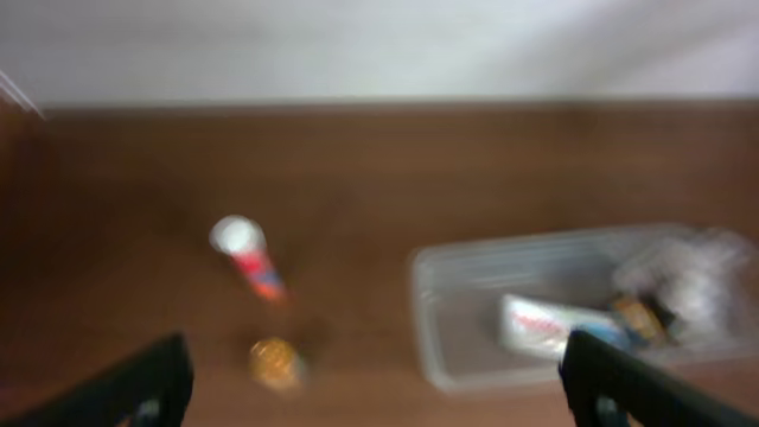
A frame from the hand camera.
Input: To get my fingers lined up with the small bottle at (238, 241), which way and how far do I move sideways?
[1] 13.0 cm right
[2] 13.0 cm left
Output: [2] 13.0 cm left
Input: Along the gripper's pointing direction, would the small bottle at (238, 241) lie beyond a 16 cm advance?
[1] Yes
[2] No
Output: [1] Yes
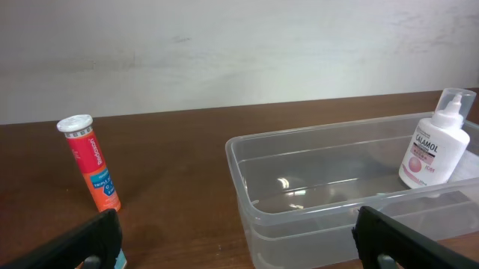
Input: To get my fingers lined up with the box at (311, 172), which way and how far do I move sideways?
[1] 10.0 cm left
[2] 10.0 cm right
Output: [2] 10.0 cm right
Input: Along the gripper's pointing direction, would the small bottle at (439, 141) lie beyond a 29 cm advance?
[1] Yes
[2] No
Output: [2] No
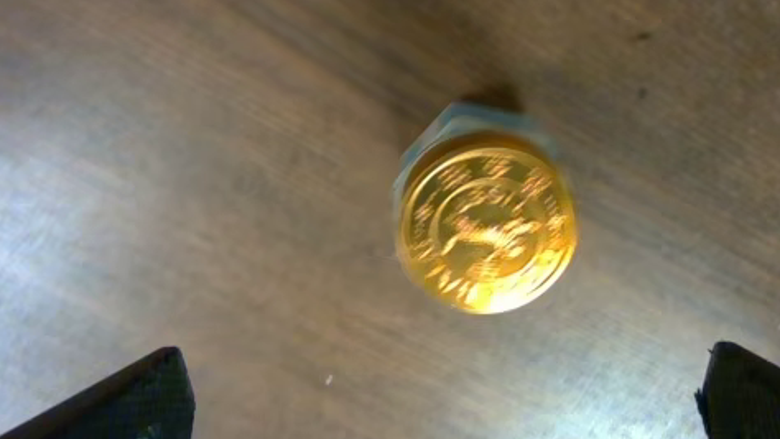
Input: To get my fingers lined up with the small bottle, which way and how far do I move sideways?
Output: 0.6 cm right
Input: Along the gripper's pointing direction, would the small bottle lie beyond a 1 cm advance?
[1] No
[2] Yes
Output: [2] Yes
